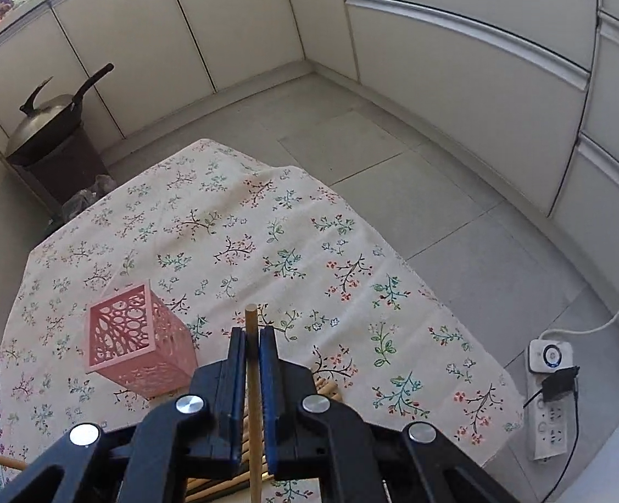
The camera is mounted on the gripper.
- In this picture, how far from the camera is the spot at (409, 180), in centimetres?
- 84.2 centimetres
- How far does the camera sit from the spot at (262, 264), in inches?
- 16.0 inches
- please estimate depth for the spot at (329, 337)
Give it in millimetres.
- 335 millimetres
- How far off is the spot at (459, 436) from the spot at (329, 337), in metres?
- 0.165 metres
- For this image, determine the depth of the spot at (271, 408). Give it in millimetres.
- 76 millimetres
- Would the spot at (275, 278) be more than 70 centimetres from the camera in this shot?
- no
